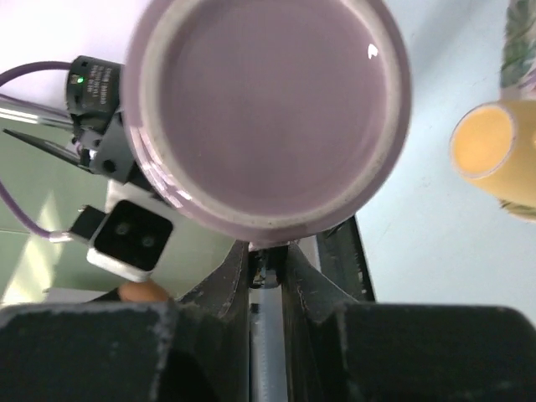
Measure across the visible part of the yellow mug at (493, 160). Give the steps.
Real size ≈ 6.7 cm
Edges: (493, 103), (493, 194)
Size in pixels = 194 - 103 = 91 px
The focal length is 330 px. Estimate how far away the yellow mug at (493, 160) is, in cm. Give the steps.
Depth = focal length × real size / size in pixels = 330 × 6.7 / 91 = 24.3 cm
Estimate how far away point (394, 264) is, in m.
0.460
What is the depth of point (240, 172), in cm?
9.9
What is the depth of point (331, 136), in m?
0.100
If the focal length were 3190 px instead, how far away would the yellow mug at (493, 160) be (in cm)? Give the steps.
Depth = focal length × real size / size in pixels = 3190 × 6.7 / 91 = 234.9 cm
